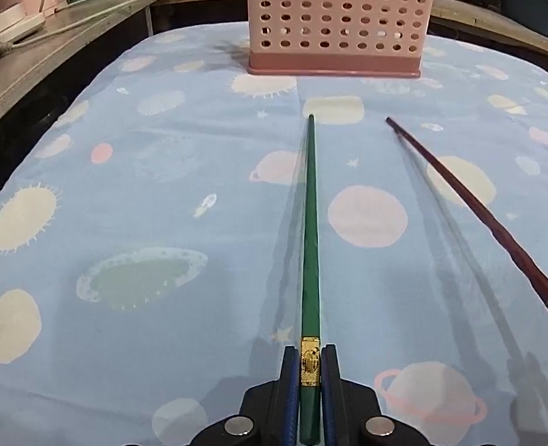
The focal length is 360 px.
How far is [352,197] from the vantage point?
0.215 m

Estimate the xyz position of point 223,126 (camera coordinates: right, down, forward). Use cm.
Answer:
(-4.0, -7.6, 27.4)

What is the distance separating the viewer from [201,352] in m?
0.152

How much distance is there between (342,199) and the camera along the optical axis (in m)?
0.214

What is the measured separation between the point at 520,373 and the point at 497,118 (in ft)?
0.854

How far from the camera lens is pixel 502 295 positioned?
0.163 m

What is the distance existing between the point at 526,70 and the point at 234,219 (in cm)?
52.8

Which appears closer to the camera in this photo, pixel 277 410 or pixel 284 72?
pixel 277 410

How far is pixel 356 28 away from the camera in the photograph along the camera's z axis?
310 millimetres

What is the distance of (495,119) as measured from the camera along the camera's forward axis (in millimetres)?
292

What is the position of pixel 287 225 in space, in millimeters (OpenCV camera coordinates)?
(7, 1, 201)

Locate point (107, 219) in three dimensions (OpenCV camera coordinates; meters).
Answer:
(-0.106, -0.004, 0.211)

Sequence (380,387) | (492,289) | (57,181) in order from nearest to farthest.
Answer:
(380,387) < (492,289) < (57,181)

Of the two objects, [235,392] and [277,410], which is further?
[235,392]

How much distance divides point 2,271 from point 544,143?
0.458 m

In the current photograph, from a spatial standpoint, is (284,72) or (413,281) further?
(284,72)

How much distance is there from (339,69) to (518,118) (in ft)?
0.639

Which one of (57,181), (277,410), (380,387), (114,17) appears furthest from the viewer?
(114,17)

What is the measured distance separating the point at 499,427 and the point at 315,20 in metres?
0.348

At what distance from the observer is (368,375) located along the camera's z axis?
0.141 meters

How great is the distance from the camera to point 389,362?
0.471 feet

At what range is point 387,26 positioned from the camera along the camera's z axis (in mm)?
308
